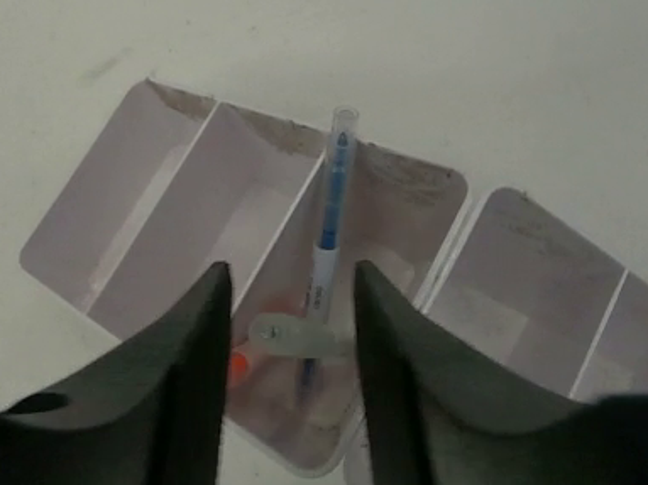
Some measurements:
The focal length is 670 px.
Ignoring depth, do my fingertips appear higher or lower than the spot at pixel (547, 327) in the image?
Higher.
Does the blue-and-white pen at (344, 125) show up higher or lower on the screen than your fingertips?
Higher.
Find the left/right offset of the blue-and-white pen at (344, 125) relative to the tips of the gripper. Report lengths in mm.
right 16
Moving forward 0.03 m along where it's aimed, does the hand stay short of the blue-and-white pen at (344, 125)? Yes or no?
Yes.
